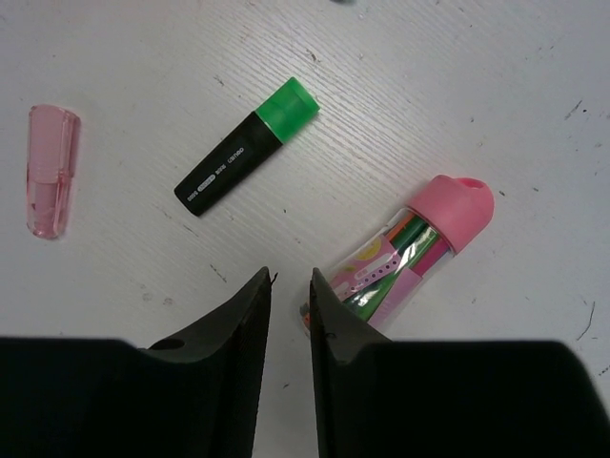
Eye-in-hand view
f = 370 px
How far from the camera would you say the pink-capped tube located at (x=419, y=239) is in centimetres? Digits only.

21.2

Check if point (x=435, y=357) is closer to camera than point (x=393, y=52).

Yes

Point (x=32, y=302) is how far from the camera in centimetres? Digits only.

25.8

camera to point (x=243, y=187) distance pls
Use centimetres. Digits only.

24.6

Quick one: depth of point (x=171, y=100) in centimetres? Digits only.

24.0

